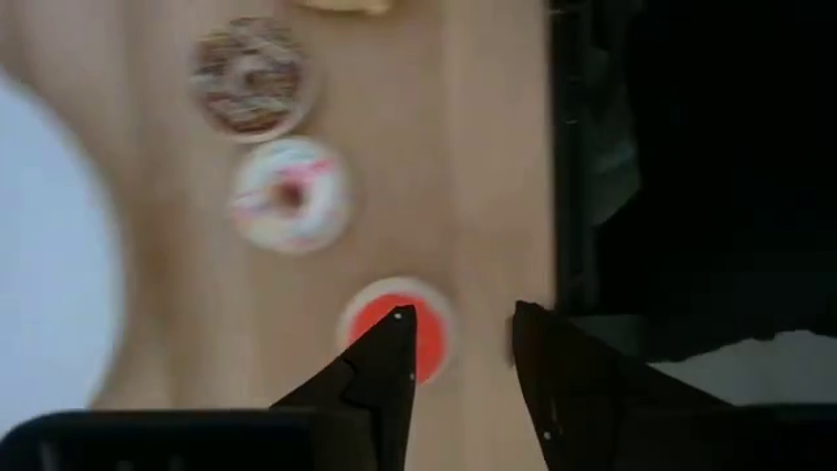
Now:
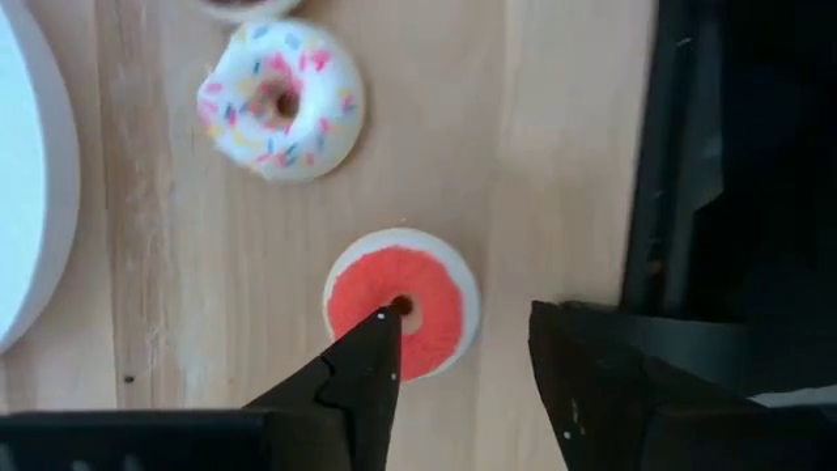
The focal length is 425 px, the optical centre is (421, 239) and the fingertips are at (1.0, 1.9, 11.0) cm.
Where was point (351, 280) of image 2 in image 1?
[361, 321]
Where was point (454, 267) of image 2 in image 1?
[434, 301]
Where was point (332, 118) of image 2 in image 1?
[334, 207]
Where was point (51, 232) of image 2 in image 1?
[124, 306]
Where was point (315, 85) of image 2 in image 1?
[320, 186]
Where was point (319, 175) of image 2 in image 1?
[327, 245]
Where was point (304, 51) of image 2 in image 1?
[308, 164]
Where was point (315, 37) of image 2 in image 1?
[315, 151]
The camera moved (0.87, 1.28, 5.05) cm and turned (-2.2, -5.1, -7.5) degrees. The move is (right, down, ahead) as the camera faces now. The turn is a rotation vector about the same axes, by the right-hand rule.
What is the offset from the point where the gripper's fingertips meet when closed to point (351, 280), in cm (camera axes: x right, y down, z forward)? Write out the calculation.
Same point in image 1: (361, 321)
Lens distortion: small
With the camera's turn undone = (361, 321) rotated by (2.2, 5.1, 7.5) degrees = (390, 298)
Parallax in x = 390 − 351 = 39 px
Pixels from centre = 390 − 421 = -31 px
Depth = (focal length × move right − pixels from centre × move ahead) / parallax = (425 × 0.87 − (-31) × 5.05) / 39 = (369.75 − (-156.55)) / 39 = 526.3 / 39 = 13.5 cm
Right of the camera = (x − centre x) × depth / focal length = (351 − 421) × 13.5 / 425 = -2.2 cm
Down from the camera = (y − centre y) × depth / focal length = (280 − 239) × 13.5 / 425 = 1.3 cm
Offset = (right, down, depth) − fingertips = (-2.2, 1.3, 13.5) − (1.0, 1.9, 11.0) = (-3.2, -0.6, 2.5) cm
If I closed now, would that point be between the fingertips? no
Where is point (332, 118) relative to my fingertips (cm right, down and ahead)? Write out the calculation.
Same point in image 1: (334, 207)
Lens distortion: small
With the camera's turn undone = (334, 207) rotated by (2.2, 5.1, 7.5) degrees = (378, 183)
Parallax in y = 183 − 118 = 65 px
Pixels from centre = 183 − 239 = -56 px
Depth = (focal length × move down − pixels from centre × move ahead) / parallax = (425 × 1.28 − (-56) × 5.05) / 65 = (544 − (-282.8)) / 65 = 826.8 / 65 = 12.7 cm
Right of the camera = (x − centre x) × depth / focal length = (332 − 421) × 12.7 / 425 = -2.7 cm
Down from the camera = (y − centre y) × depth / focal length = (118 − 239) × 12.7 / 425 = -3.6 cm
Offset = (right, down, depth) − fingertips = (-2.7, -3.6, 12.7) − (1.0, 1.9, 11.0) = (-3.7, -5.5, 1.7) cm
If I closed now, would that point be between the fingertips? no
